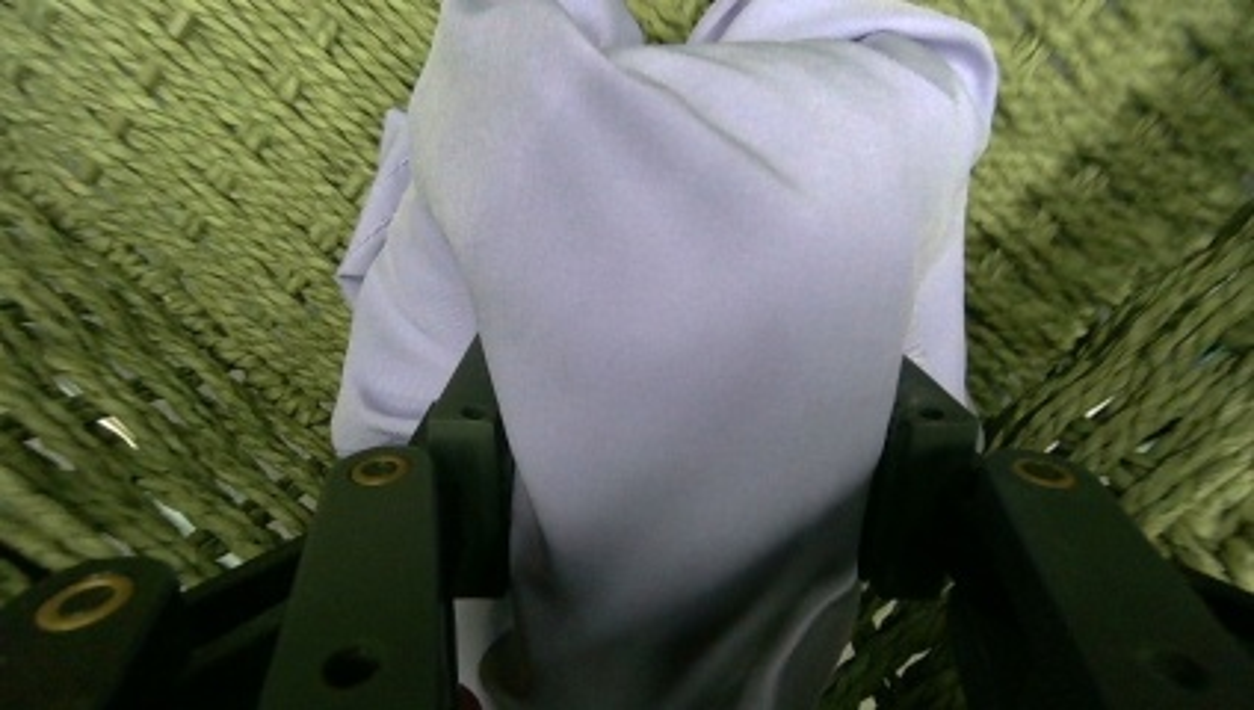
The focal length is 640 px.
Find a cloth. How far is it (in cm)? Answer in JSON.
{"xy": [666, 214], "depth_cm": 7.0}
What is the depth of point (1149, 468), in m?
0.11
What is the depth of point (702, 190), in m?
0.07
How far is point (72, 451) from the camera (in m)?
0.10
